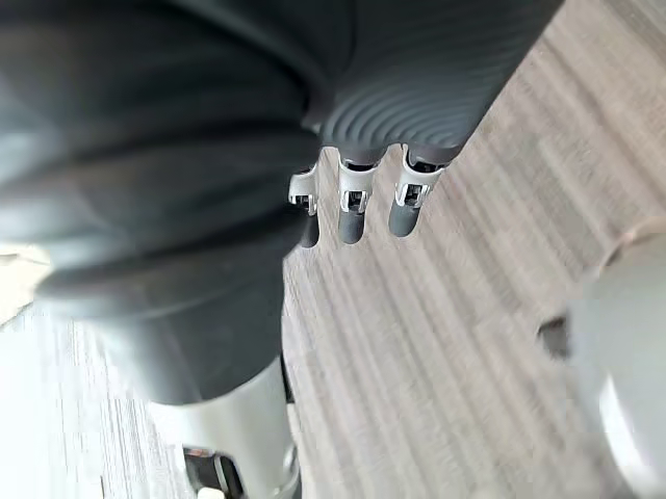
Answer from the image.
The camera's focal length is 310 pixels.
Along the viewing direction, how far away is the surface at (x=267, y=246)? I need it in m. 0.062 meters
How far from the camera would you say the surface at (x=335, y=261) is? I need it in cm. 70.8 centimeters
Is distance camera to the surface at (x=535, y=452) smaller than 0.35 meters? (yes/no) no
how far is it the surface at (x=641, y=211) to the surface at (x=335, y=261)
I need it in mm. 514 millimeters
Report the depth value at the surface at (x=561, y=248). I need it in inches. 19.7 inches
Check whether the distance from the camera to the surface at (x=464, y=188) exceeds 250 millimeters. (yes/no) yes
